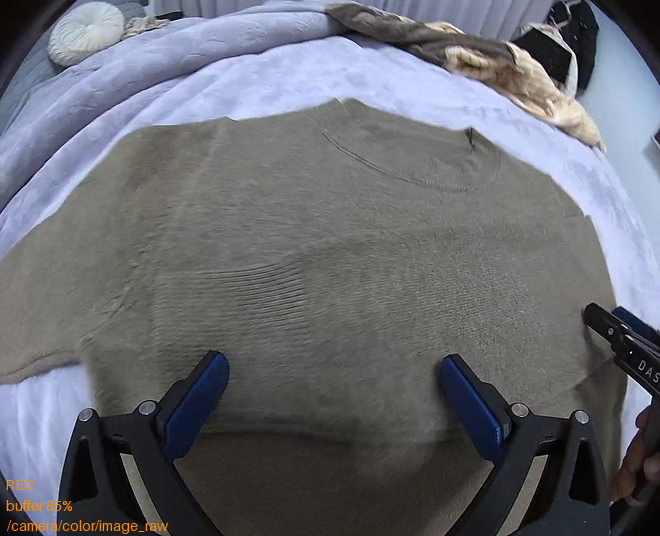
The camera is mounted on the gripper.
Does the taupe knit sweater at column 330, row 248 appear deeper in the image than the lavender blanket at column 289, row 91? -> no
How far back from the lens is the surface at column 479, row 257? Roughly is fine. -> Estimated at 5 in.
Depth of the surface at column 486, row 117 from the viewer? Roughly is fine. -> I'd estimate 9 in.
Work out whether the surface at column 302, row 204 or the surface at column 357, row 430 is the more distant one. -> The surface at column 302, row 204 sits farther back.
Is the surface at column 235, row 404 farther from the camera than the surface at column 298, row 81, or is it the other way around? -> It's the surface at column 298, row 81.
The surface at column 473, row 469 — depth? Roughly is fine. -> Maybe 3 in.
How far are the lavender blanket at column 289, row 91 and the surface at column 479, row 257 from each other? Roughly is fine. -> Estimated: 9 in.
